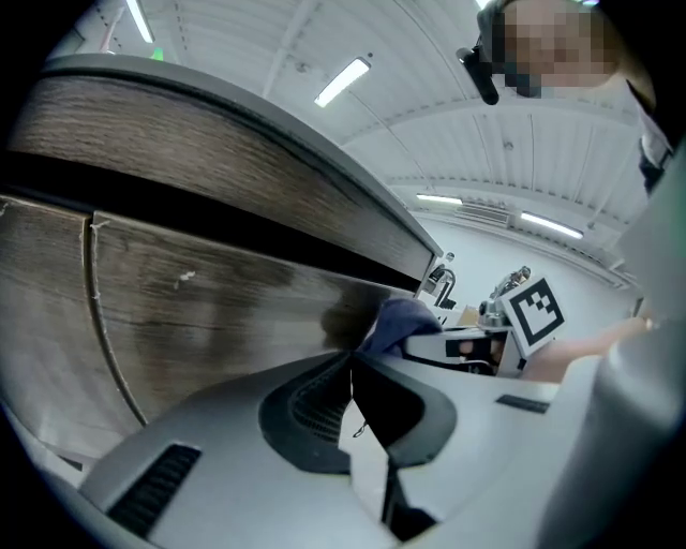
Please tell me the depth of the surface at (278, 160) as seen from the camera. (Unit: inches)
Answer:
about 3.3 in
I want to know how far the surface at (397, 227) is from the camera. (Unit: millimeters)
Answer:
about 174 mm
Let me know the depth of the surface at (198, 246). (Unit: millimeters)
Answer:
about 79 mm
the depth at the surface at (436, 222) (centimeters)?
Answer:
about 407.5 cm
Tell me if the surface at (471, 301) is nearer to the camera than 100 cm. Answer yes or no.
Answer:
no
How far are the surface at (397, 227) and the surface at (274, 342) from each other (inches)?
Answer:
about 6.9 in
